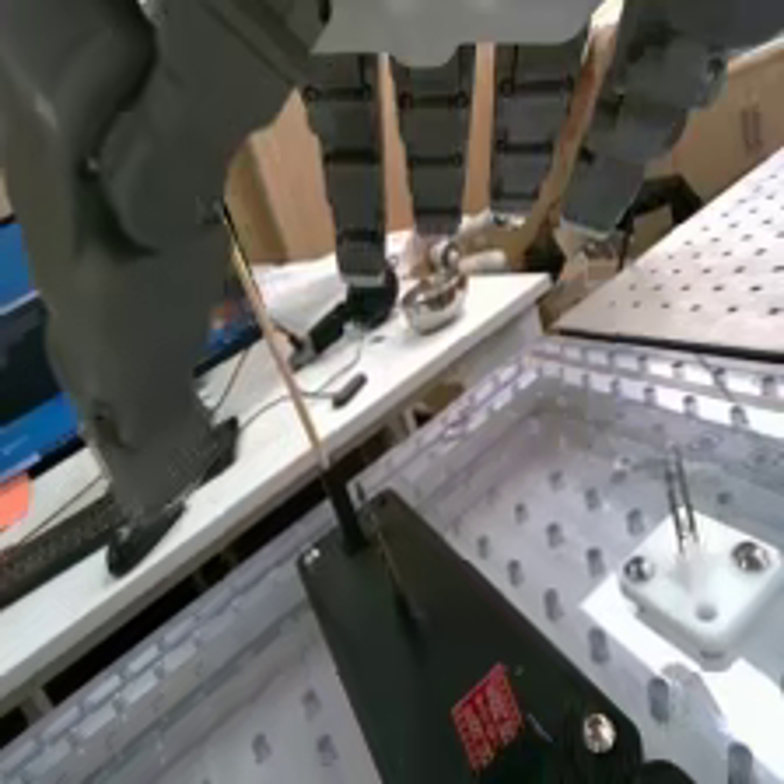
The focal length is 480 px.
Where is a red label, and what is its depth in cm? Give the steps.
Position in the image: (488, 719)
Endpoints: (466, 695), (510, 740)
Apparent span = sqrt((510 - 466)^2 + (740 - 695)^2) = 63 px
Actual span: about 1.8 cm
Distance = focal length * actual span / apparent span = 480 * 1.8 / 63 = 13.7 cm
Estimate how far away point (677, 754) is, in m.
0.14
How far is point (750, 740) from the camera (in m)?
0.13
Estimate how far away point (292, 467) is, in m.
0.62
